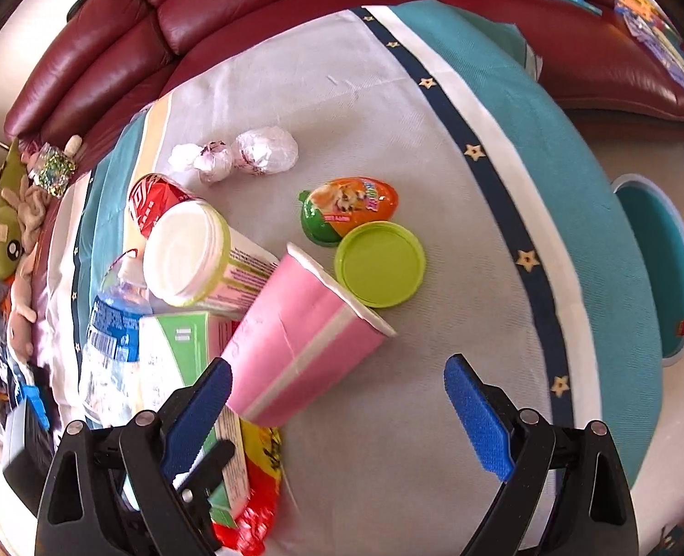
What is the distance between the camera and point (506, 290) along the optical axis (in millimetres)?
158

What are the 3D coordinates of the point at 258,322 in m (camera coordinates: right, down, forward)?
(-0.039, 0.020, 0.126)

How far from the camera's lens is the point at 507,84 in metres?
0.186

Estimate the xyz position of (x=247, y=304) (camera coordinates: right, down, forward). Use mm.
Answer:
(-59, 16, 168)

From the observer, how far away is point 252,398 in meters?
0.124

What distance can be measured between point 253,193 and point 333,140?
81mm

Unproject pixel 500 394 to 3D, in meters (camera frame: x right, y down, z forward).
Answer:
(0.053, 0.039, 0.078)

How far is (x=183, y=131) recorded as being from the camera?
0.924 feet

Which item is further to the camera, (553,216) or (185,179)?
(185,179)

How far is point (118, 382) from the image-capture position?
219mm

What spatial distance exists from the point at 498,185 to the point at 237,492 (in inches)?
11.06

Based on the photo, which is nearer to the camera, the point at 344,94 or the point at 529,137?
the point at 529,137

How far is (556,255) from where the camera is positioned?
152mm

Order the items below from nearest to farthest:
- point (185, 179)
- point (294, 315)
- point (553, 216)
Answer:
point (294, 315)
point (553, 216)
point (185, 179)

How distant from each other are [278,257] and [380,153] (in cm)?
11.2

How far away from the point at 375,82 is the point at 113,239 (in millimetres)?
356

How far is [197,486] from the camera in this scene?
0.362 feet

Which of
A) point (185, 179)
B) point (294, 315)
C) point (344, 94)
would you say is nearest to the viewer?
point (294, 315)

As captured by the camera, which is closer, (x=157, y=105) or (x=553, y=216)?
(x=553, y=216)

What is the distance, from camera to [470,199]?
0.176 m

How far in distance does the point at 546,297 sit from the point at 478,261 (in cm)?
5.5

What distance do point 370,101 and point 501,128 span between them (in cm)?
11.7

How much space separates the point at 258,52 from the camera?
290 millimetres
